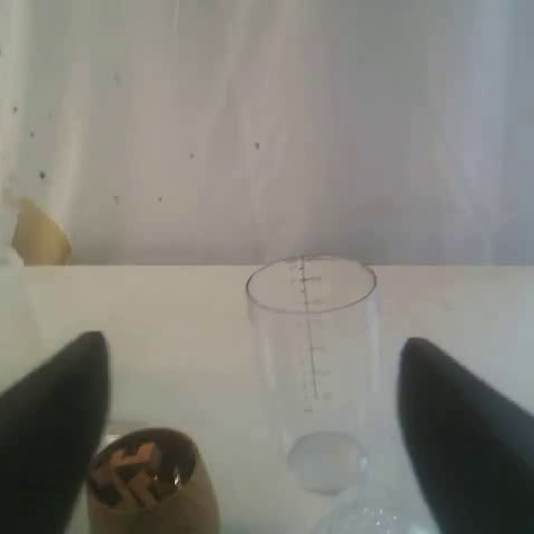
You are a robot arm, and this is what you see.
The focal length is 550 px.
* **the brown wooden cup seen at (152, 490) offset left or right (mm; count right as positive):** -51
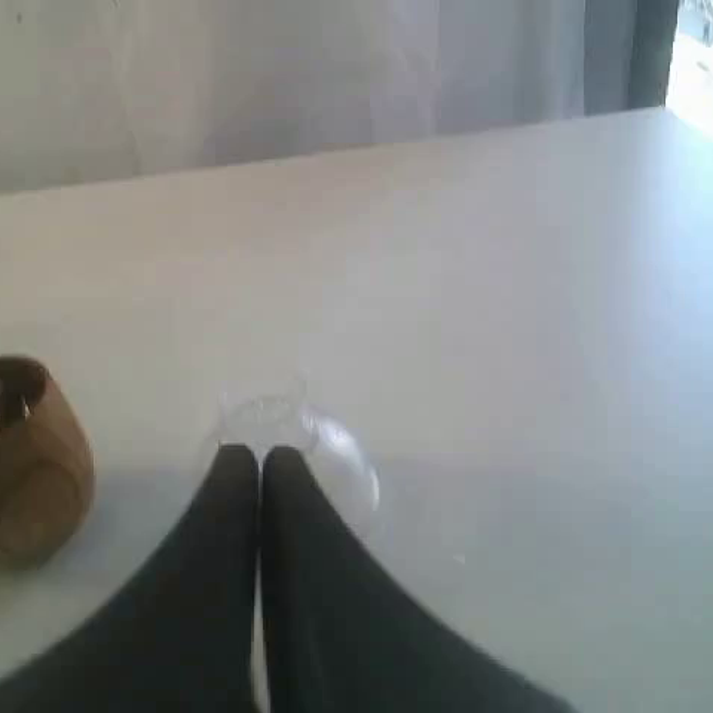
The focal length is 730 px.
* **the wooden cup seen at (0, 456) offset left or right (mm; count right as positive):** -100
